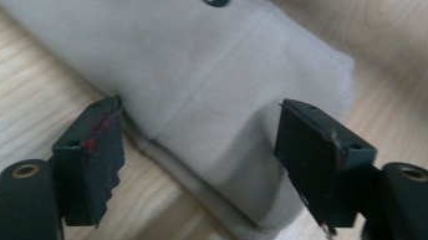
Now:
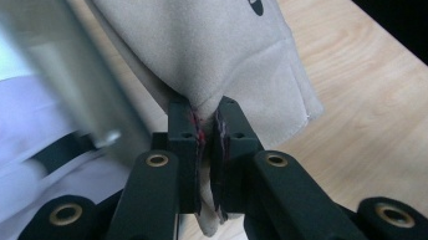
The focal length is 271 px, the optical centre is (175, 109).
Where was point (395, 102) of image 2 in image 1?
[386, 18]
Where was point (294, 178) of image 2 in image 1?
on the gripper
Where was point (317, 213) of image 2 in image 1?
on the gripper
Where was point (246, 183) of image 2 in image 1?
on the gripper
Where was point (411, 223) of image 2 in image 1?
on the gripper
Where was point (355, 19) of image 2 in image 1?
out of view
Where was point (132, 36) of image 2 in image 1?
moved
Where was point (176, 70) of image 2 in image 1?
moved
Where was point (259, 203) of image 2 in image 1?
on the gripper
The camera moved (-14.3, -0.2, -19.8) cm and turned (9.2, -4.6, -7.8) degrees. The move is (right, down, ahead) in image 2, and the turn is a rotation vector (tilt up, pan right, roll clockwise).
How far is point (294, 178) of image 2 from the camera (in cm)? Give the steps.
In image 1: it moves with the camera, so can't triangulate
Depth ≈ 6.5 cm
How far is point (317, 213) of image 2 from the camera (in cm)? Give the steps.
In image 1: it moves with the camera, so can't triangulate
Depth ≈ 5.3 cm
